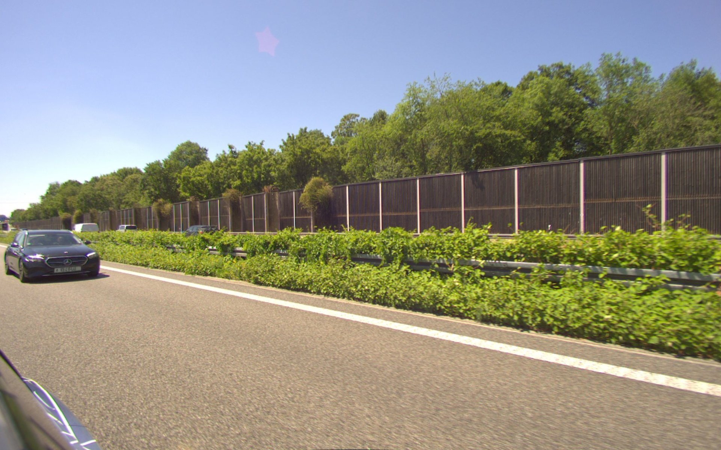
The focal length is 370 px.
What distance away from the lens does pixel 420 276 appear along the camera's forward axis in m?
7.51

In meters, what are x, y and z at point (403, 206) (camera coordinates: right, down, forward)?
(4.21, -1.50, 32.46)

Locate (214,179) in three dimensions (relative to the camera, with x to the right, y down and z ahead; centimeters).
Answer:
(-2123, -651, 5675)

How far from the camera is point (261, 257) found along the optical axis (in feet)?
38.3

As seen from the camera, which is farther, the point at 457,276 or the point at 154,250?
the point at 154,250

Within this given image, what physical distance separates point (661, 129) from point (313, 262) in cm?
3182

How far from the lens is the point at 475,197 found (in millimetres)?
28223

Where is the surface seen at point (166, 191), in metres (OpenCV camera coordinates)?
(-34.14, -5.63, 67.76)

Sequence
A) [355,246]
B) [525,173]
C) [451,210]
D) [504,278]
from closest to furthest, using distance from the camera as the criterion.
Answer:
[504,278]
[355,246]
[525,173]
[451,210]

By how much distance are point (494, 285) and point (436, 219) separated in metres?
24.1

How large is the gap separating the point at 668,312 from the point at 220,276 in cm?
1040

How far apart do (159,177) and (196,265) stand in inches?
2450

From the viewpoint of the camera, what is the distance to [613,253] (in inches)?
234

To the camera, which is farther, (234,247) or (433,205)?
(433,205)

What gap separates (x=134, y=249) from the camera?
18.3 meters

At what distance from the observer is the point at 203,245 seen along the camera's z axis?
14127mm

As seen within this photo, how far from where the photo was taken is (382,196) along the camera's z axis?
111 feet

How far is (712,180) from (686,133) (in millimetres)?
11419

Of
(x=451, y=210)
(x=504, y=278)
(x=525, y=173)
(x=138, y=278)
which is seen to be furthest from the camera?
(x=451, y=210)

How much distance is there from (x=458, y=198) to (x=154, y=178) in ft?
193

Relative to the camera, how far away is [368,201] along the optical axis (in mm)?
35098

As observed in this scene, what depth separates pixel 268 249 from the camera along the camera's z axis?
1138 cm

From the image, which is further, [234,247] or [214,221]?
[214,221]
